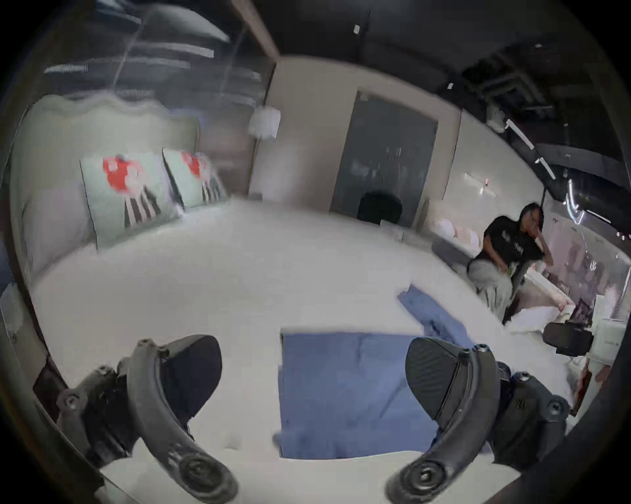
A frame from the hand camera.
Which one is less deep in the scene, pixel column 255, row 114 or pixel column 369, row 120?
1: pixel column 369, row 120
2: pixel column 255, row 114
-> 2
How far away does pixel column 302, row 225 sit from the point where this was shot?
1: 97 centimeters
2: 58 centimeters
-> 1
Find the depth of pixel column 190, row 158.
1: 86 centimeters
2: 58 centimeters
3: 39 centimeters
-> 1
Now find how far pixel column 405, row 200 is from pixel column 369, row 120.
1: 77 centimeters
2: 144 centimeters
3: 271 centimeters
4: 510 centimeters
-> 2
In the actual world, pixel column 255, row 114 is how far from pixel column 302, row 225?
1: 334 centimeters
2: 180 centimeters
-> 2
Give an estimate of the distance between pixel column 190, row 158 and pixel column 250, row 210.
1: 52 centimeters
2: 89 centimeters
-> 1
